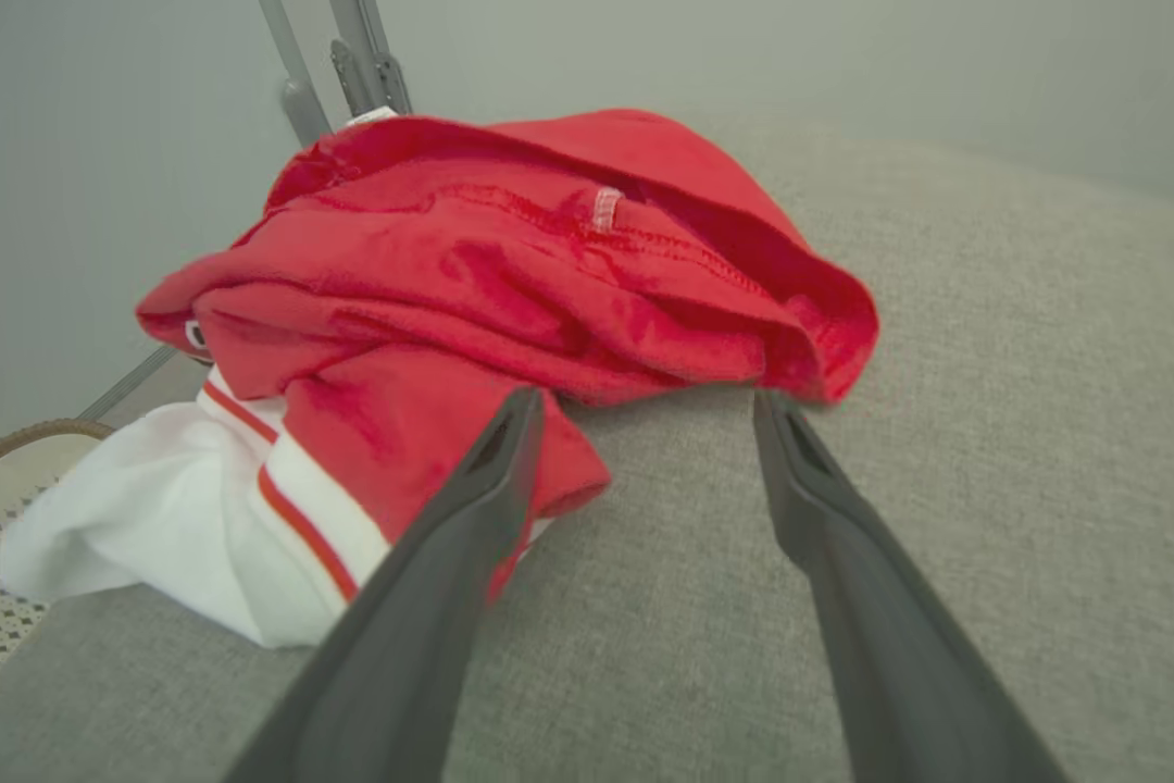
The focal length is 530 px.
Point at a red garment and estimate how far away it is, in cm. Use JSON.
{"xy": [558, 253], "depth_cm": 15.0}
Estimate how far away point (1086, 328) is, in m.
0.180
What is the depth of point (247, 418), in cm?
15.7
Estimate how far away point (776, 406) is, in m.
0.098
